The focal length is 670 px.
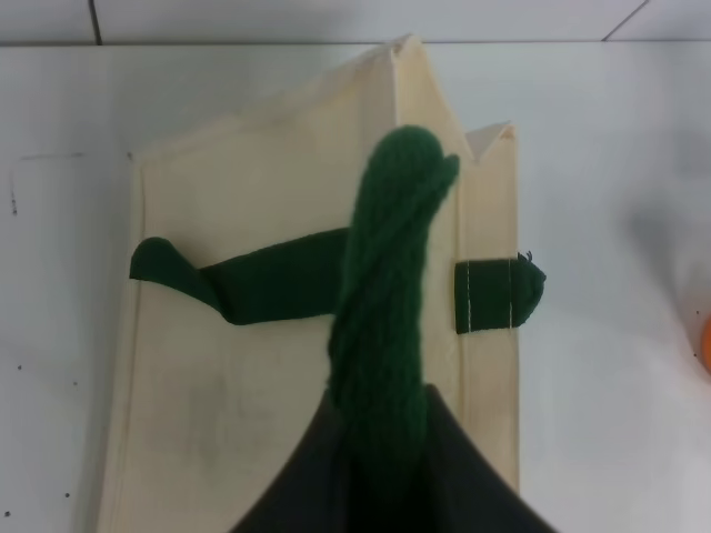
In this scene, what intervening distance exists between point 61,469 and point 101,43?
0.790ft

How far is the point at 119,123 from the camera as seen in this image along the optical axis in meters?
0.39

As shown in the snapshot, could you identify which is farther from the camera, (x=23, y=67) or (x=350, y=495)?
(x=23, y=67)

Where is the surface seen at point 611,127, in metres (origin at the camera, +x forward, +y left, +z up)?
(0.471, -0.173, 0.100)

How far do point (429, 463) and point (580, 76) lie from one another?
437mm

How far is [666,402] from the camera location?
43.9cm

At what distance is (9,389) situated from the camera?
352 mm

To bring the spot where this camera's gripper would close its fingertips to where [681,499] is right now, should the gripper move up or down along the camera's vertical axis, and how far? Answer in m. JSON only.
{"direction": "down", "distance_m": 0.114}

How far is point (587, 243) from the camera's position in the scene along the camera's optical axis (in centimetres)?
44.9

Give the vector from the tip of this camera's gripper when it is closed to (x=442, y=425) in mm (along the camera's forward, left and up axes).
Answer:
(-21, -9, 6)

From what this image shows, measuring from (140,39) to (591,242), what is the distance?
0.31 meters

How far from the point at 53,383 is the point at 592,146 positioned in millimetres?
367

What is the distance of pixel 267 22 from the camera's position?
0.40m

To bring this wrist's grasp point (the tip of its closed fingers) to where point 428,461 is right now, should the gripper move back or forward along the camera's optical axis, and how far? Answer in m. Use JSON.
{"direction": "back", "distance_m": 0.030}

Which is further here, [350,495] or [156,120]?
[156,120]

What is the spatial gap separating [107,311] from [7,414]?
71 mm

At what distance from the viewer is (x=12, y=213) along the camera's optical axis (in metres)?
0.37

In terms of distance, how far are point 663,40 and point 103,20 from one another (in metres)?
0.38

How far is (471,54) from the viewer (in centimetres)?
45.5

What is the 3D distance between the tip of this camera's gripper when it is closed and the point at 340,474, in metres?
0.03

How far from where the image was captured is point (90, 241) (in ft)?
1.23

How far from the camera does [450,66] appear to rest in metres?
0.45

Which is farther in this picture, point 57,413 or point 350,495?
point 57,413

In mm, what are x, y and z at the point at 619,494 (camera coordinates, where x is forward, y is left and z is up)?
(419, -159, -138)

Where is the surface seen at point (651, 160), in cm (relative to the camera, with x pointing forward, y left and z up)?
(47.4, -20.2, 7.7)
